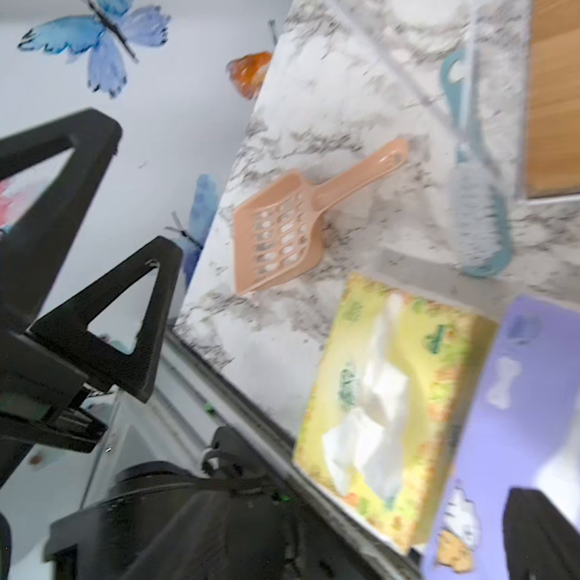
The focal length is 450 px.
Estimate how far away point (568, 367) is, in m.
0.194
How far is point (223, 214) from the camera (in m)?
0.499
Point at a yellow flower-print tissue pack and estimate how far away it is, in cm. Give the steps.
Position in the image: (407, 346)
Opposite edges: (352, 514), (423, 297)
Size in the image = √((423 - 352)² + (514 - 297)²) = 228 px
Physical size ≈ 12.3 cm
Distance = focal length · physical size / size in the image = 450 · 12.3 / 228 = 24.3 cm
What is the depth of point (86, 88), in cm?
45.5
